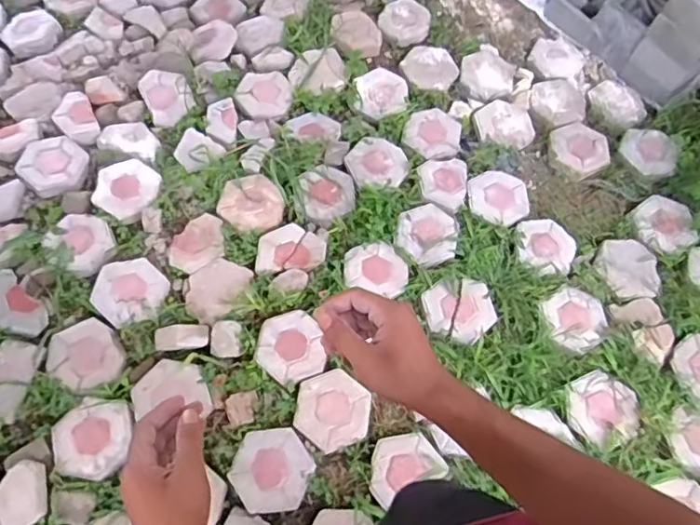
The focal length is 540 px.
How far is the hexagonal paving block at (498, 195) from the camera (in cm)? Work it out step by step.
Edge pixels: (468, 199), (528, 199)
Actual size ~ 19.7 cm
Size in the image = 528 - 468 = 60 px
Depth = focal length * actual size / size in the image = 540 * 19.7 / 60 = 177.3 cm
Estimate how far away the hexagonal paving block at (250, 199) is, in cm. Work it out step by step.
Edge pixels: (217, 203), (285, 203)
Actual size ~ 21.6 cm
Size in the image = 285 - 217 = 68 px
Depth = focal length * actual size / size in the image = 540 * 21.6 / 68 = 171.5 cm
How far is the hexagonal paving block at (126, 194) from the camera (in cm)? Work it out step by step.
Edge pixels: (99, 170), (152, 203)
Actual size ~ 19.6 cm
Size in the image = sqrt((152 - 99)**2 + (203 - 170)**2) = 62 px
Depth = focal length * actual size / size in the image = 540 * 19.6 / 62 = 170.7 cm
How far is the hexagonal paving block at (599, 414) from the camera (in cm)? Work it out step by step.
Edge pixels: (602, 371), (602, 449)
Actual size ~ 21.8 cm
Size in the image = 449 - 371 = 78 px
Depth = focal length * actual size / size in the image = 540 * 21.8 / 78 = 150.9 cm
